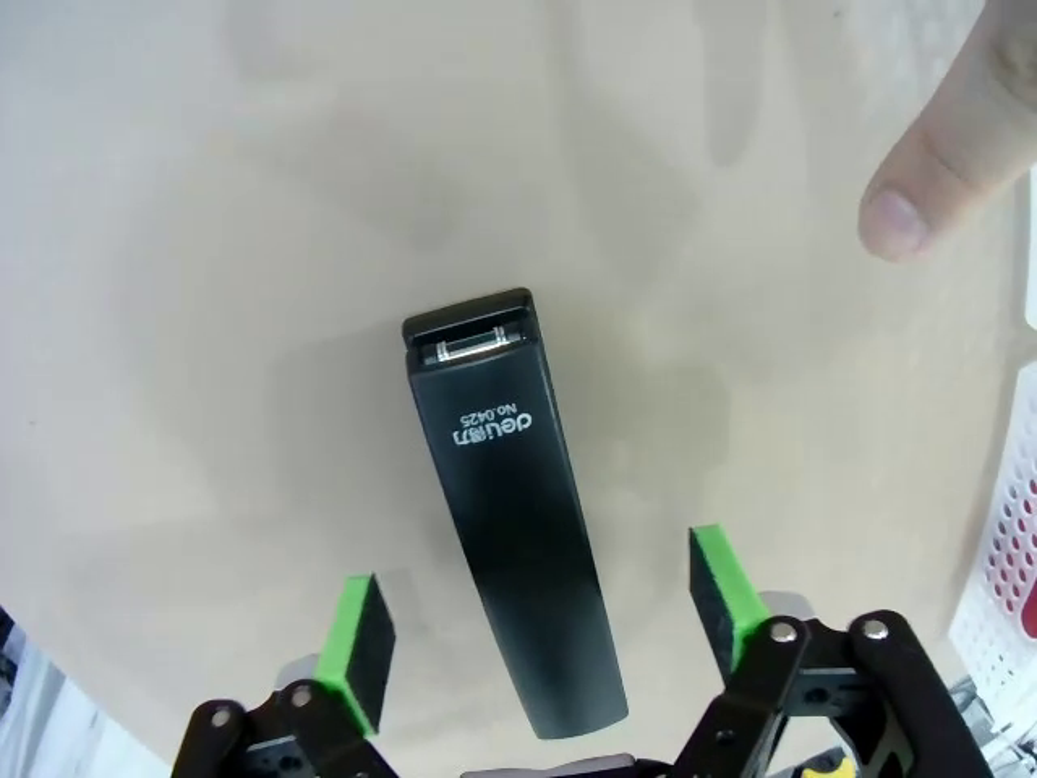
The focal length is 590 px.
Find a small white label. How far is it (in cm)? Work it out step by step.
Location: (495, 422)
Edges: (452, 433), (529, 413)
Size in pixels = √((529 - 452)² + (433 - 413)²) = 80 px
True size ≈ 1.6 cm
Distance = focal length · true size / size in pixels = 590 · 1.6 / 80 = 11.8 cm
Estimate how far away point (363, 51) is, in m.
0.113
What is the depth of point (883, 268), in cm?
15.5
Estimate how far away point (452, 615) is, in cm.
19.5
